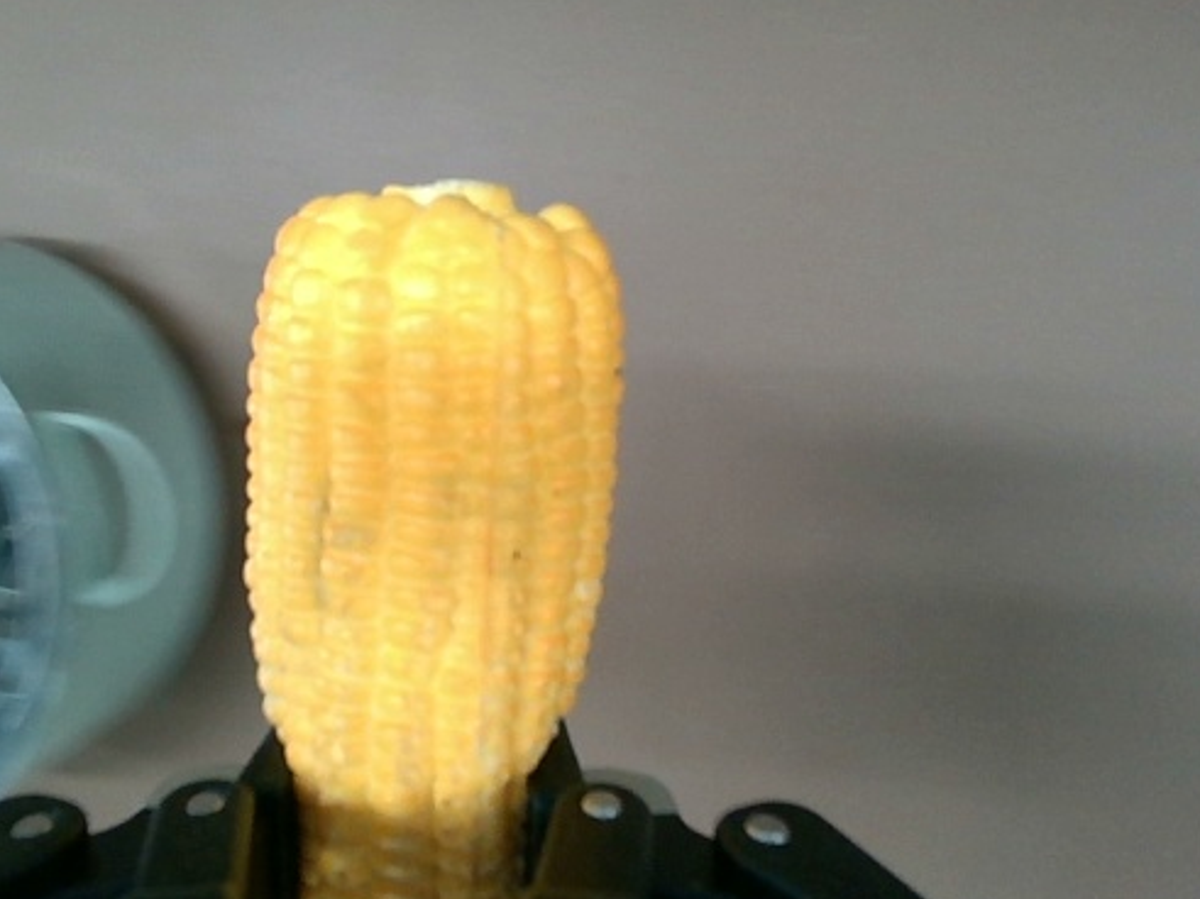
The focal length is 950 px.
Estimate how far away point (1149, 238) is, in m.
0.369
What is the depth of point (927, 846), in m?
0.414
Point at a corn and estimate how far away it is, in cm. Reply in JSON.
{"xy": [436, 384], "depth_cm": 11.3}
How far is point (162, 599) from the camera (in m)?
0.400
